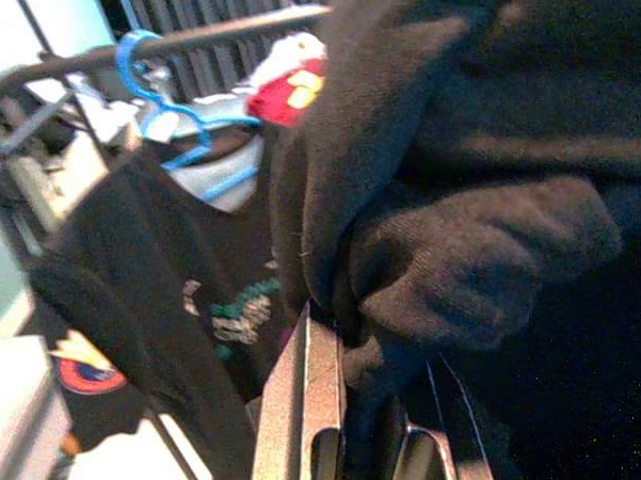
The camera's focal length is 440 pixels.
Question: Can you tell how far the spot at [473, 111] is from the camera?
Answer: About 7.7 centimetres

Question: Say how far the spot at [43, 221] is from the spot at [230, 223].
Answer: About 19.7 centimetres

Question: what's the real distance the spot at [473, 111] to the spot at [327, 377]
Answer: About 5.3 centimetres

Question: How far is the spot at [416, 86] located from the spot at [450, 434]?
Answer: About 5.7 centimetres

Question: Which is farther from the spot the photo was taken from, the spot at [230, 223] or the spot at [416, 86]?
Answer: The spot at [230, 223]

